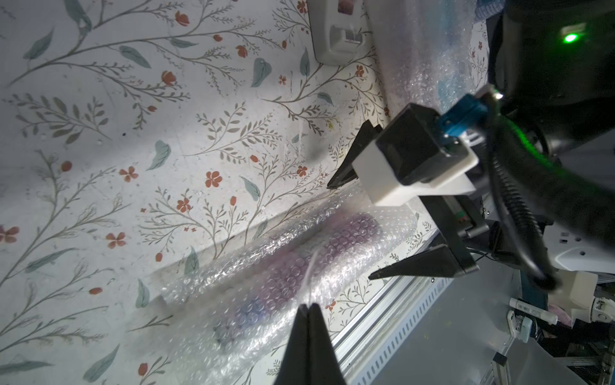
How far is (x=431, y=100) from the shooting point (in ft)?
0.97

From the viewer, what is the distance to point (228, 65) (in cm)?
22.1

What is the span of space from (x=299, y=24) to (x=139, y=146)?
215 millimetres

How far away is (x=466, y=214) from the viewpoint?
14.9 centimetres

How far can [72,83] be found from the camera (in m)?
0.17

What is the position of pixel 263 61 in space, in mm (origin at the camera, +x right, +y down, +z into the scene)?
(-48, -136, 239)

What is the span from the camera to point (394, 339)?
1.285 feet

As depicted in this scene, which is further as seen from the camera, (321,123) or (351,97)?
(351,97)

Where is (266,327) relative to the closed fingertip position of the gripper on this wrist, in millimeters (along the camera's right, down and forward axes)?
(-39, 66, 104)

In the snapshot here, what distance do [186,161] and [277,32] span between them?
0.552 ft

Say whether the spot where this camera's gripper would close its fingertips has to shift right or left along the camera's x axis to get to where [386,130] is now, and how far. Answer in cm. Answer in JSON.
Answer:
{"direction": "right", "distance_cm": 3.8}

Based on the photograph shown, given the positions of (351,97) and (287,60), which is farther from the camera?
(351,97)

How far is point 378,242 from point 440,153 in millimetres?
187

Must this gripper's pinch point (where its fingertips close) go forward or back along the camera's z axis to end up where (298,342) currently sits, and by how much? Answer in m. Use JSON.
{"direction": "back", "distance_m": 0.024}

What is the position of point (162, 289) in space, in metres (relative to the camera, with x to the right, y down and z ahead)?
(-0.138, 0.087, 0.206)

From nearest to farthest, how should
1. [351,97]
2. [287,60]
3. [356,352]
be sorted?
[287,60], [351,97], [356,352]

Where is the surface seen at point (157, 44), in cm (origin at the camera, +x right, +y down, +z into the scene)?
(-13.3, -12.2, 19.1)

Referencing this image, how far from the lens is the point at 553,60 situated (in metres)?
0.10

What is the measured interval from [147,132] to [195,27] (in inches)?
4.07

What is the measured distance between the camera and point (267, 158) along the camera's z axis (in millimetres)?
249

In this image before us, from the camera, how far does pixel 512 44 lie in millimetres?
109

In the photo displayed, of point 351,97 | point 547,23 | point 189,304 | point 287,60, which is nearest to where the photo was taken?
point 547,23

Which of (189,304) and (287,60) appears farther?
(287,60)

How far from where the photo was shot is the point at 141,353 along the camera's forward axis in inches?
7.91

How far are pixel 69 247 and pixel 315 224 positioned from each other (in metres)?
0.23

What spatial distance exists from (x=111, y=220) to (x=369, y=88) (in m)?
0.34

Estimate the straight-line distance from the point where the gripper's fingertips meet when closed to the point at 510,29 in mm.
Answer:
159
